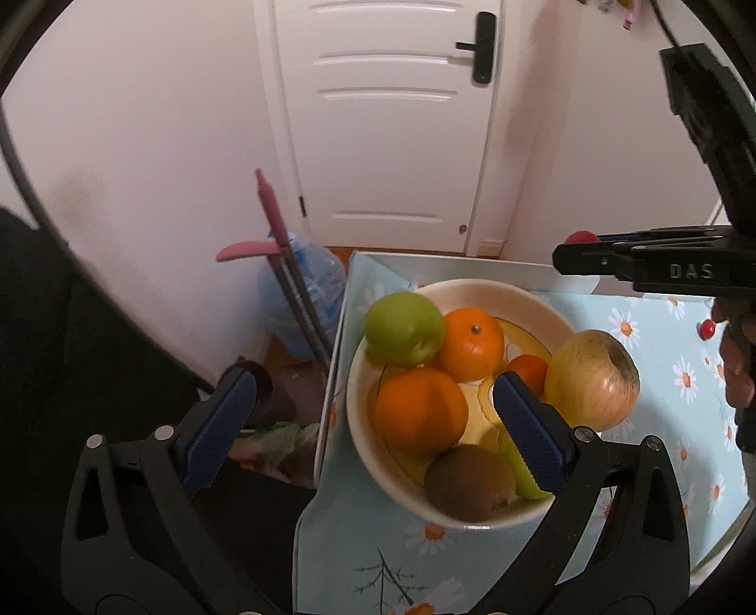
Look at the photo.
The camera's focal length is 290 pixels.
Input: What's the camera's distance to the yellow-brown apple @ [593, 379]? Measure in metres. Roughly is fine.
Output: Roughly 0.13 metres from the viewpoint.
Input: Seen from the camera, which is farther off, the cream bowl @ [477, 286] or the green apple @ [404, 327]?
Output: The cream bowl, by depth.
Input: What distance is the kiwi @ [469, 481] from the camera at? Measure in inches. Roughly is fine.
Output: Approximately 5 inches.
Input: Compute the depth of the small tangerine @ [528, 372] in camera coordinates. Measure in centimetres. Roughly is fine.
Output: It's about 19 centimetres away.
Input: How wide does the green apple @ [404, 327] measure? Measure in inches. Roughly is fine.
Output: The green apple @ [404, 327]: about 2 inches.
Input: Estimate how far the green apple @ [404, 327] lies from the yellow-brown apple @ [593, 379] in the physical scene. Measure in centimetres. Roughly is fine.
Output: My estimate is 12 centimetres.
